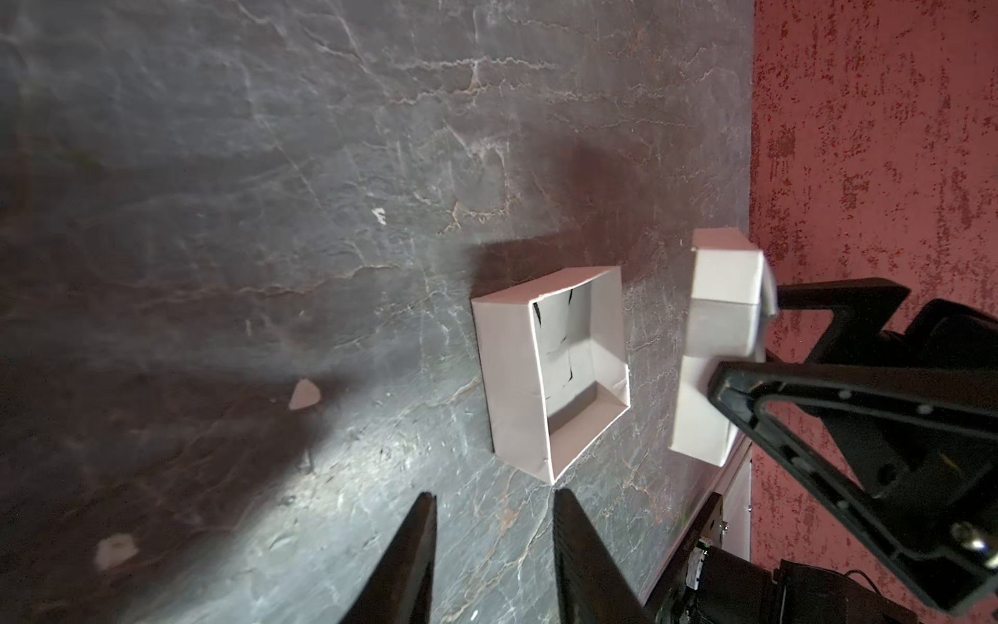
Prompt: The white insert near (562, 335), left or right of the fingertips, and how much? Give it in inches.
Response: right: 1.4 inches

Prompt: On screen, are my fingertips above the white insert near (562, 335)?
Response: no

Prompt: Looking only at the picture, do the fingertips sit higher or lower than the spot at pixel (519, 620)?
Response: higher

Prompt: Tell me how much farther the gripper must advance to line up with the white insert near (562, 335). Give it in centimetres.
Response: 9.3 centimetres

